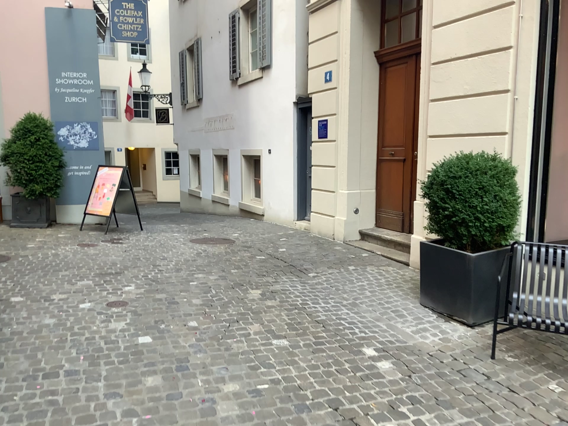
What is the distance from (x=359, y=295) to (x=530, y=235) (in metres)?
1.64

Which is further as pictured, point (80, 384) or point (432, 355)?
point (432, 355)

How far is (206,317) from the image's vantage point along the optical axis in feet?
12.2

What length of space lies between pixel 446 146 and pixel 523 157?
2.86 feet

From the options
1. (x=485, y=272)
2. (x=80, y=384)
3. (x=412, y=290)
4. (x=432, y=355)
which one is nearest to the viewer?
(x=80, y=384)

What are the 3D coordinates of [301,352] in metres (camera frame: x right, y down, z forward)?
(0.15, 0.95, 3.20)

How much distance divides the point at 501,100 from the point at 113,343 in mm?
3844

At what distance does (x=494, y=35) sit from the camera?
170 inches

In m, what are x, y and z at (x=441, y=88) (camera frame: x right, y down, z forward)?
(1.68, -1.29, 4.89)

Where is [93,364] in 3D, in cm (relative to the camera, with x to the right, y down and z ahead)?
(-112, 91, 286)

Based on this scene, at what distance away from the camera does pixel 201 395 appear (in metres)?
2.59

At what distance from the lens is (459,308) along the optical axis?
398 cm

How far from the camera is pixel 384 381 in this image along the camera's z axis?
2.91 m

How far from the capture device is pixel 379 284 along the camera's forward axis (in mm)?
4891

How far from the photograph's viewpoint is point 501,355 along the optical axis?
11.0 ft

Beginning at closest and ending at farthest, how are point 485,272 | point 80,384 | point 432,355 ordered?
point 80,384, point 432,355, point 485,272

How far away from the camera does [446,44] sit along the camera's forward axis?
15.8ft

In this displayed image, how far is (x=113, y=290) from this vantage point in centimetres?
418

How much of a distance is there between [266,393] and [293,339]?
774 millimetres

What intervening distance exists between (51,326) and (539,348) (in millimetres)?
3515

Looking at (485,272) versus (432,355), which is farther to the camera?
(485,272)

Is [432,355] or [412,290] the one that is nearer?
[432,355]

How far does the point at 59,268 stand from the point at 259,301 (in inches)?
84.7
